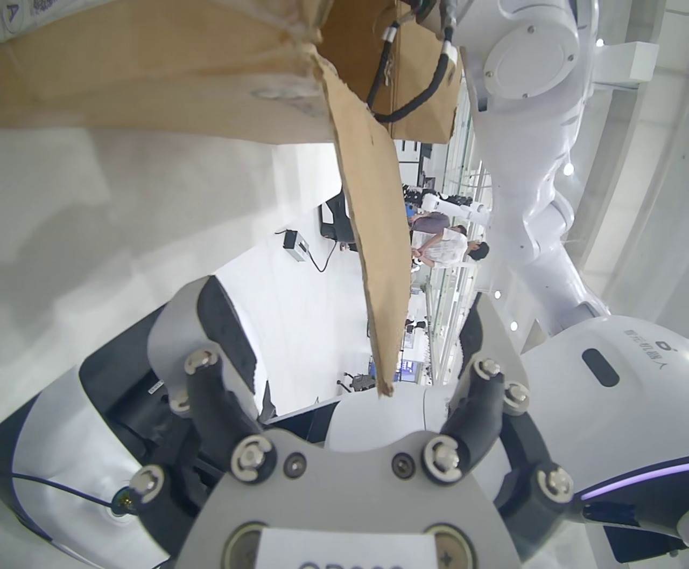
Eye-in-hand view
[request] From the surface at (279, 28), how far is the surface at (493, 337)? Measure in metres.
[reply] Looks like 0.116 metres.
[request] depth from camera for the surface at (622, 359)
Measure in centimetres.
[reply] Looks like 31.4 centimetres.
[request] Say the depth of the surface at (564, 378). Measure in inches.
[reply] Estimated at 14.0 inches.
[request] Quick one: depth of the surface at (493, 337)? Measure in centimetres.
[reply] The depth is 9.4 centimetres.
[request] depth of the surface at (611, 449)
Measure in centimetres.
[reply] Looks like 27.1 centimetres.
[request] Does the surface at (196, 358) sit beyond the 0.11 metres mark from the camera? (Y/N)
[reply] N
